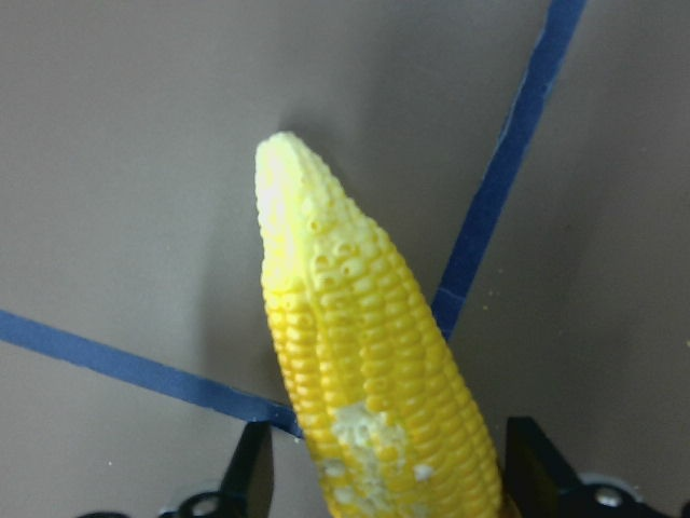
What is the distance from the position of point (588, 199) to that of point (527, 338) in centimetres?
4.9

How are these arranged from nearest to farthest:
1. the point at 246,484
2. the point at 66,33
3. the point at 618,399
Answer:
the point at 246,484
the point at 66,33
the point at 618,399

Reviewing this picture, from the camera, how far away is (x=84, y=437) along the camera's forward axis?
17.3 cm

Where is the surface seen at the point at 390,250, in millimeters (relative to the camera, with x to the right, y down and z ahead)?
(11, -3, 132)

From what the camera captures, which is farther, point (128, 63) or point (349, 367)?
point (128, 63)

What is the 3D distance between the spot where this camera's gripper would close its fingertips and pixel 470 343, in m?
0.042

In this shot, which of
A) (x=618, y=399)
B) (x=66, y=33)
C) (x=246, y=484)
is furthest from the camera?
(x=618, y=399)

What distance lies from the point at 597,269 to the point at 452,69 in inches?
3.15

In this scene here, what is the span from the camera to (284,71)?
0.154 meters

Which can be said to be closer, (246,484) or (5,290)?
(246,484)

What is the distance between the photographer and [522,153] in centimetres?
15.8

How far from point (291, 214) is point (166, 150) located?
57 mm

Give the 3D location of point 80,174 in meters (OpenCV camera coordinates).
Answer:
(-0.085, -0.027, 0.158)

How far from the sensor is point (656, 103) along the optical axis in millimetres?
156

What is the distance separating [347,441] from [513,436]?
0.167 ft

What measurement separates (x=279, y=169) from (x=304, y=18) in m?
0.054

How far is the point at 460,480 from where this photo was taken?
0.128 metres

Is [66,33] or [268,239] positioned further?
[66,33]

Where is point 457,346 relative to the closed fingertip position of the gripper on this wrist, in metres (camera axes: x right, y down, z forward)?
(0.024, -0.029, 0.008)

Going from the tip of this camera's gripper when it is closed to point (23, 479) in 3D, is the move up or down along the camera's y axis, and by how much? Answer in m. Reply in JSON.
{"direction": "down", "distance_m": 0.019}

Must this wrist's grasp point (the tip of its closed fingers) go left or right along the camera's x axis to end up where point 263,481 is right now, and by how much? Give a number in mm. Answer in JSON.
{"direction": "left", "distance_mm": 36}

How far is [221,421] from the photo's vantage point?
172 mm

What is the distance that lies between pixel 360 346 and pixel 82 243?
0.101m

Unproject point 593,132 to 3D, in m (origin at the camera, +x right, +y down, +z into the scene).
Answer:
(0.077, -0.041, 0.157)

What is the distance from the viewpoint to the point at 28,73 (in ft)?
0.501

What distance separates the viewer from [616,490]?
0.106 meters

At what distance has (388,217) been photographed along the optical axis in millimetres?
161
